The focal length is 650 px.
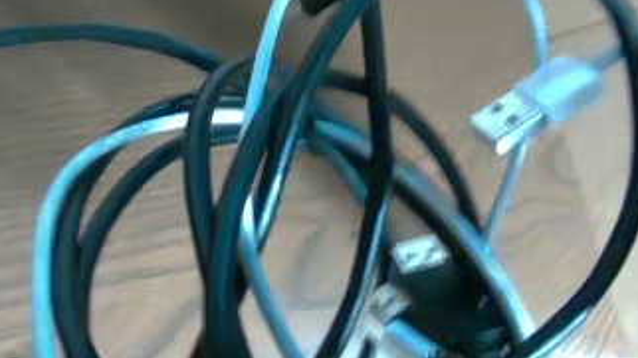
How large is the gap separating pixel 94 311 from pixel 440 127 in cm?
39.3

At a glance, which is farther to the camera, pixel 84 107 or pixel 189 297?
pixel 189 297

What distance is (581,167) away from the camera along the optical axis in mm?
868

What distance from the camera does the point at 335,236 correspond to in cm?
43.9

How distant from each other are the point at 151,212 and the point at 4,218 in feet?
0.259

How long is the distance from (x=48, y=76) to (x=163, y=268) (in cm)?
11.0

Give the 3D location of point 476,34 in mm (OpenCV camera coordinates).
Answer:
(162, -153, 711)

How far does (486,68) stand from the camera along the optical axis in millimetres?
711

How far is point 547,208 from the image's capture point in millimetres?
768

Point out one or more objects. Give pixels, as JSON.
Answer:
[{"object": "silver plug", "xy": [539, 103]}]

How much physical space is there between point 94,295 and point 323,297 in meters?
0.171

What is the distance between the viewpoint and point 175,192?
332mm

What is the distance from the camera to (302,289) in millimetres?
400

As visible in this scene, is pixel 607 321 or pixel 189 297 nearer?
pixel 189 297

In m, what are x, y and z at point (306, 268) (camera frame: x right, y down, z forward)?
(-0.010, 0.055, 0.408)

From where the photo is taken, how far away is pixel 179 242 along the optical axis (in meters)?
0.329

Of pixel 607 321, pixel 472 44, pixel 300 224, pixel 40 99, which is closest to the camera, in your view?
pixel 40 99

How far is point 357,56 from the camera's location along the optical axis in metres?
0.504
